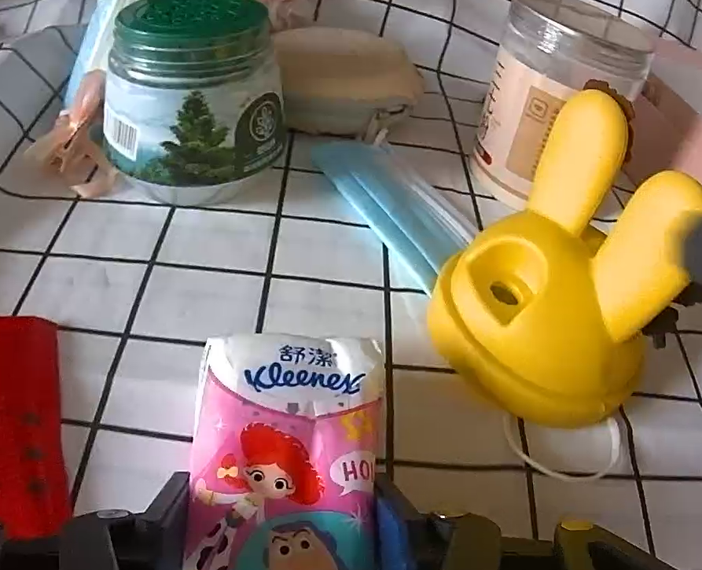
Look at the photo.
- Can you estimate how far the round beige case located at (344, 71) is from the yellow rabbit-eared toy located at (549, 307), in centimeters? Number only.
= 18.5
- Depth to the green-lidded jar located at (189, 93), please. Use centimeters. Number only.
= 21.9
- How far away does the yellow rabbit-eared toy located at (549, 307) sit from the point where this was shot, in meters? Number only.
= 0.188
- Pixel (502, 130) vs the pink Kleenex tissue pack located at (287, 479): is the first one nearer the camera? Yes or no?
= no
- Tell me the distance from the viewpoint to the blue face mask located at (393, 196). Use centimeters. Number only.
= 26.9
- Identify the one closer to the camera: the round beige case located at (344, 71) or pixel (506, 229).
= pixel (506, 229)
